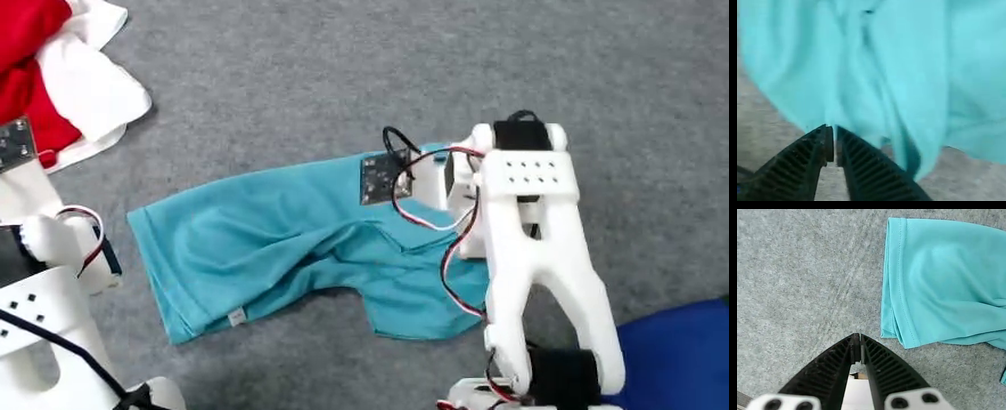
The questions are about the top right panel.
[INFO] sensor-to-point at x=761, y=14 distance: 0.142 metres
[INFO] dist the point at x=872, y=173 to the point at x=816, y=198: 0.144 metres
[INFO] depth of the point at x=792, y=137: 0.193 metres
